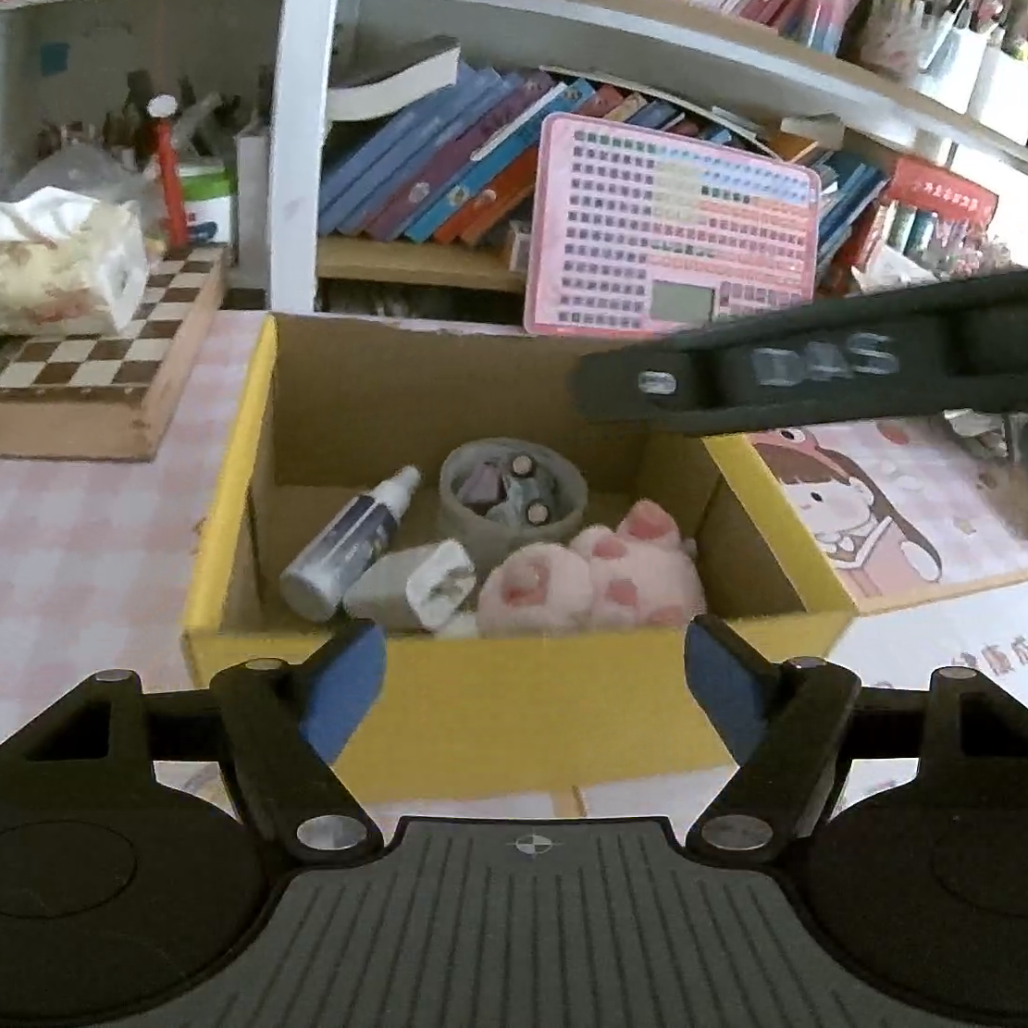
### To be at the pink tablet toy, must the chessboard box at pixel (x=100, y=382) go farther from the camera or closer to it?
farther

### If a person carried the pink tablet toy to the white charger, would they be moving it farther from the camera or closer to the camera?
closer

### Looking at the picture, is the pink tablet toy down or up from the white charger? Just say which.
up

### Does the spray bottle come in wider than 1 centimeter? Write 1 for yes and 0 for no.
1

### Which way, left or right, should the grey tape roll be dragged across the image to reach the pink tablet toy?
right

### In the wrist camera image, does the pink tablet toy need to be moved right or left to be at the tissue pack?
left

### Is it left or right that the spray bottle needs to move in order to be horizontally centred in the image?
right

